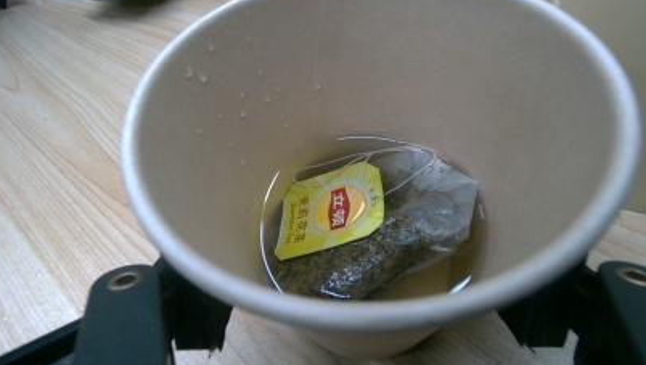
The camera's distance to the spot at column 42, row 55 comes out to 0.238 m.
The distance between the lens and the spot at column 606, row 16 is 0.088 m.
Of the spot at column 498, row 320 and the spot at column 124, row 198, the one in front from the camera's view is the spot at column 498, row 320.
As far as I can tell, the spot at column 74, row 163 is 0.169 m from the camera.
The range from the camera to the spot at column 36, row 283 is 0.132 m.
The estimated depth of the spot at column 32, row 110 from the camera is 0.201 m.
